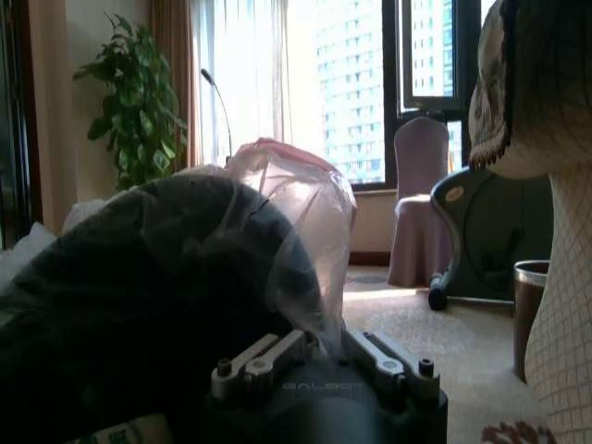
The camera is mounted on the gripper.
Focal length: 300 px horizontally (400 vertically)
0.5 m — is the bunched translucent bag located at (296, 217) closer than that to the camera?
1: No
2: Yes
2

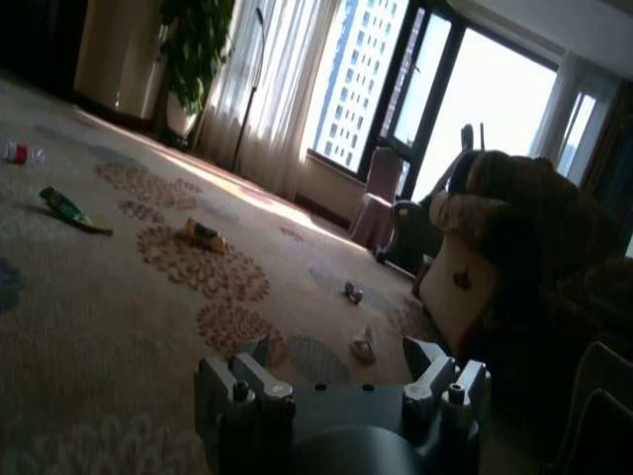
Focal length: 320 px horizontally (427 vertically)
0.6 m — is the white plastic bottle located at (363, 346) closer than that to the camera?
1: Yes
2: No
2

